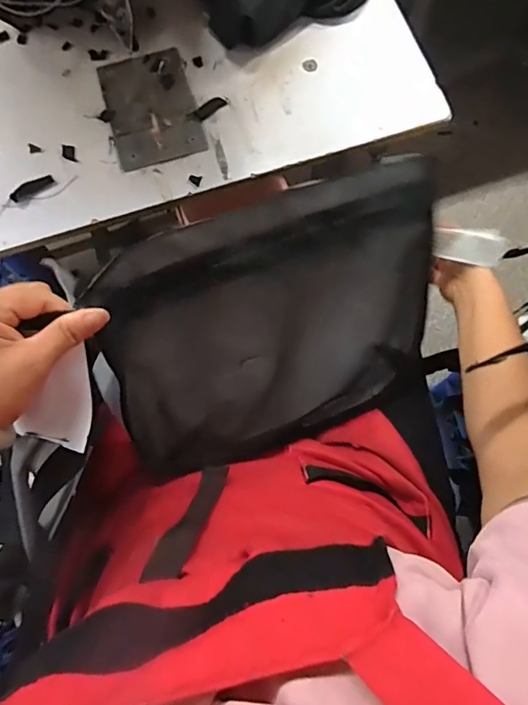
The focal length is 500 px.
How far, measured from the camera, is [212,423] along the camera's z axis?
0.503m

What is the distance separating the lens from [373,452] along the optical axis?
1.735ft

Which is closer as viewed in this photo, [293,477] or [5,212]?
[293,477]

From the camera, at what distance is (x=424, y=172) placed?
0.492 metres

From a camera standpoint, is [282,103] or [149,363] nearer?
[149,363]

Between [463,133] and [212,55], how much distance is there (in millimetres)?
1015

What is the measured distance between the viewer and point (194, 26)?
22.46 inches

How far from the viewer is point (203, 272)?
1.509 feet

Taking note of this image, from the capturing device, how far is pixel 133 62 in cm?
56.0

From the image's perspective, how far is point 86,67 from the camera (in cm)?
56.4

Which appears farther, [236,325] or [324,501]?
[236,325]

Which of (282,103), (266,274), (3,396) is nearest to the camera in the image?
(3,396)

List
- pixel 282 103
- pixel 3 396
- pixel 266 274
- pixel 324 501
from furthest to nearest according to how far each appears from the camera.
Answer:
pixel 282 103 → pixel 266 274 → pixel 324 501 → pixel 3 396

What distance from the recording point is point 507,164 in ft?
4.328

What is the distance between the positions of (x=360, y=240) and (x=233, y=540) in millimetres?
308

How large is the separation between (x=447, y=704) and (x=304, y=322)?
0.361 meters

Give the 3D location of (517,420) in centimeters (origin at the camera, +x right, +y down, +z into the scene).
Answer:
(22.0, 6.0, 43.7)

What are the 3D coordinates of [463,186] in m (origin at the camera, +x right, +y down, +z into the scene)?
(0.549, -0.456, 1.380)

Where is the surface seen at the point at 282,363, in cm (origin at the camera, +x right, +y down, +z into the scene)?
(1.9, 1.2, 51.9)

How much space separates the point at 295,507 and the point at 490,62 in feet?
4.367

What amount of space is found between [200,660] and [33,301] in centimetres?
24.3

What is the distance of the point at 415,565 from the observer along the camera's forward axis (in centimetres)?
29.6

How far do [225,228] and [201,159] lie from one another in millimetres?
119
